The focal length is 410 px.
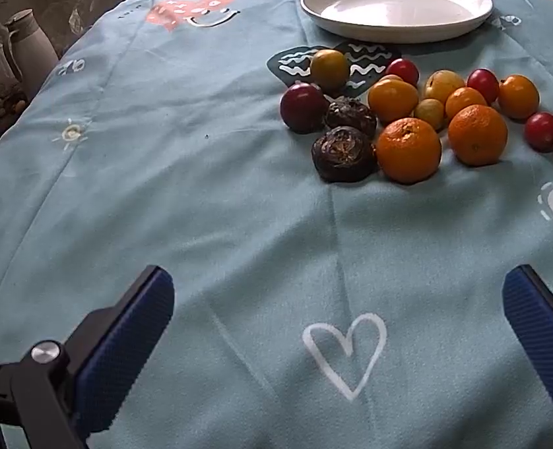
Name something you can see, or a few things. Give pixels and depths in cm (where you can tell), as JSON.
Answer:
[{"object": "white plate", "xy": [395, 6], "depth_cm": 48.0}, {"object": "table", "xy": [218, 234], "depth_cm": 27.0}, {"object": "fruits", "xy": [436, 116]}]

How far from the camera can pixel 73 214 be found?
29.8 cm

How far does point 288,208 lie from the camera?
0.901 ft

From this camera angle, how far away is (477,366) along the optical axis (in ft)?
0.544

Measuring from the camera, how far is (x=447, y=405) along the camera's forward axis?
0.505 feet

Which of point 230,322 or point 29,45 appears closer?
point 230,322

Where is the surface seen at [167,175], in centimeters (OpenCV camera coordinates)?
(-8.8, -3.7, 31.7)

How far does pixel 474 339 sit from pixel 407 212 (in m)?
0.099

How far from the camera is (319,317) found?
0.211m

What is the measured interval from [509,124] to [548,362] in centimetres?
27.9

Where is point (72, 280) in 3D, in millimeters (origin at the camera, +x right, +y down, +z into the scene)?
(-141, 43, 254)

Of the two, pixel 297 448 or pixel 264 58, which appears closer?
pixel 297 448

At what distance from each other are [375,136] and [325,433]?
0.233 m

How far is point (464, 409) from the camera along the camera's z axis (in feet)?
0.493

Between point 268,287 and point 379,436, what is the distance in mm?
108

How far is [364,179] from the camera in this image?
0.278 m

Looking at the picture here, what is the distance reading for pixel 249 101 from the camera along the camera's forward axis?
1.226 ft

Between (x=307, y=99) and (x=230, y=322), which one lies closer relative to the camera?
(x=230, y=322)
